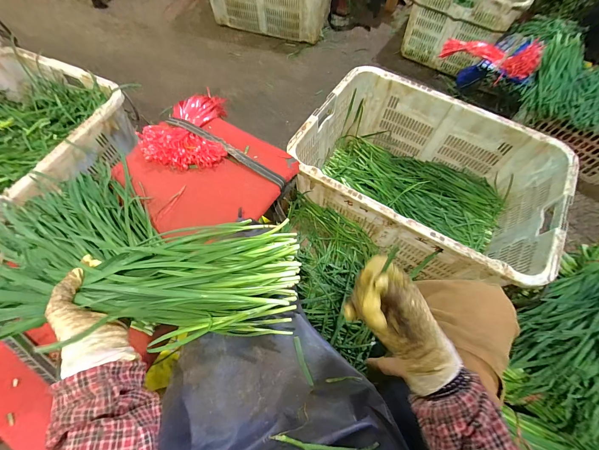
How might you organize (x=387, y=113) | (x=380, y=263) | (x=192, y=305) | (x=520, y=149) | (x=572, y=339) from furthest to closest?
(x=387, y=113), (x=520, y=149), (x=572, y=339), (x=192, y=305), (x=380, y=263)

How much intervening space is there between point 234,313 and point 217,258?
77 millimetres

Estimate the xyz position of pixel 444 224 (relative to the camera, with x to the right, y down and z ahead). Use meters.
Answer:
(0.492, -0.002, 0.920)

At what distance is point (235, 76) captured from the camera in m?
1.411

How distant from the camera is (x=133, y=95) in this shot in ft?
4.019

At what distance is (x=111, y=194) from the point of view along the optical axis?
1.967 ft

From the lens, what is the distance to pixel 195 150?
63.1 centimetres

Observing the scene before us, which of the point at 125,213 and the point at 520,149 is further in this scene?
the point at 520,149

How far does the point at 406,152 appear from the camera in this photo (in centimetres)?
101.5

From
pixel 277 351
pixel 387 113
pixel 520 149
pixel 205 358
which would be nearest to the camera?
pixel 205 358

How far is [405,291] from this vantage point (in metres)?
0.290

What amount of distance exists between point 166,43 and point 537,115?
1.812 meters

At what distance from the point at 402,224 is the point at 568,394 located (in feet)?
1.404

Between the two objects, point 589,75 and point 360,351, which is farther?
point 589,75

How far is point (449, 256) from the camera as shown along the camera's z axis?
66.8cm

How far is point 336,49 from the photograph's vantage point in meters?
1.524

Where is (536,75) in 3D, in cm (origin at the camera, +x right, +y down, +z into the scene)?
(89.4, -56.2, 102.5)

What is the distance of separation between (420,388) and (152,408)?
1.002ft

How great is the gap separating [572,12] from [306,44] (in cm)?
139.7

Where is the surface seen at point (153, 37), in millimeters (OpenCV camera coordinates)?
(-830, -1064, 1544)

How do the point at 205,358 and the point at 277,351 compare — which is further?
the point at 277,351

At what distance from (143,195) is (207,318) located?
395 mm

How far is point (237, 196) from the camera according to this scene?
623 millimetres
